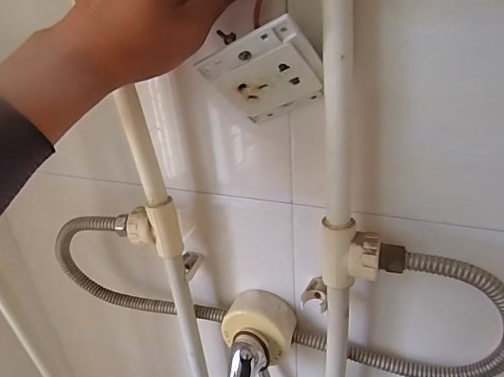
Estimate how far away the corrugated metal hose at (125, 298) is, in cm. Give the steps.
Edge pixels: (59, 232), (225, 313)
Real span ≈ 21.5 cm
Apparent span = √((225 - 59)² + (313 - 232)²) = 185 px
Focal length ≈ 390 px
Distance from the camera = focal length · real span / apparent span = 390 · 21.5 / 185 = 45.3 cm
